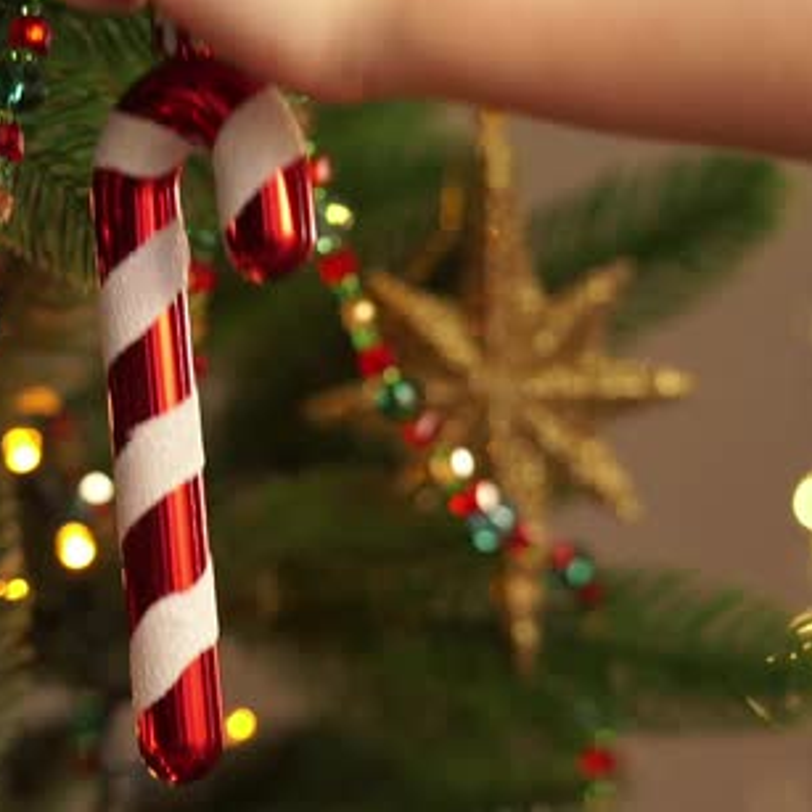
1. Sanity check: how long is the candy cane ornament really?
approximately 13.3 centimetres
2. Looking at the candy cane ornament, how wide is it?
approximately 4.1 centimetres
